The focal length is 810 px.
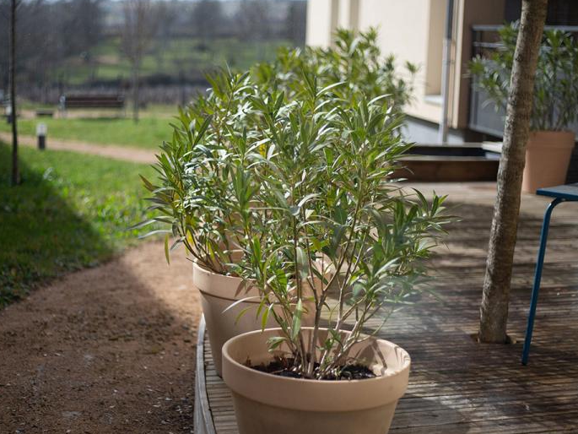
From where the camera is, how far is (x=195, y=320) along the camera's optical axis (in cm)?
545

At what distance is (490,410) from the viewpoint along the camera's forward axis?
2.78 meters

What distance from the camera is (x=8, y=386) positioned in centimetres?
399

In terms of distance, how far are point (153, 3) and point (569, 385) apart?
2062cm

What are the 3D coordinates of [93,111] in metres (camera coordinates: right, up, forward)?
(-4.91, 2.66, 20.24)

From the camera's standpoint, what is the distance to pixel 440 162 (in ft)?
23.7

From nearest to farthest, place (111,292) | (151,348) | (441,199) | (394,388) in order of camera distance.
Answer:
(394,388), (441,199), (151,348), (111,292)

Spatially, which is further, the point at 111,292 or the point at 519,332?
the point at 111,292

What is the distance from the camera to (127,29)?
67.8 feet

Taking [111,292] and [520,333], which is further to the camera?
[111,292]

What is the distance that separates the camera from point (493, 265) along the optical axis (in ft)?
11.2

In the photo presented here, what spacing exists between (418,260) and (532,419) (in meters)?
0.66

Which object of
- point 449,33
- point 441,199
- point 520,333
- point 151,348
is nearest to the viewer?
point 441,199

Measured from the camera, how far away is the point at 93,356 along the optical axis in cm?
453

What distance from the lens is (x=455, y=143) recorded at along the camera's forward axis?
34.4 feet

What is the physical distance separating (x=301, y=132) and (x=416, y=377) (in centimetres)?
124

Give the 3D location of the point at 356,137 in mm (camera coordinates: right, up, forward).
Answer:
(193, 228, 2308)

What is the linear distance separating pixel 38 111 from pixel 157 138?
13.7ft

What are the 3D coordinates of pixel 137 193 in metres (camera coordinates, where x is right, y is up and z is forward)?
(-1.81, 0.28, 9.60)

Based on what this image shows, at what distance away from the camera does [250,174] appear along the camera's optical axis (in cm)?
240

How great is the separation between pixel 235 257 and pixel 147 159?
1046 cm

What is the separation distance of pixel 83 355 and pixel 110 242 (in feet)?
9.23

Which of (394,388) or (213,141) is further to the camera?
(213,141)
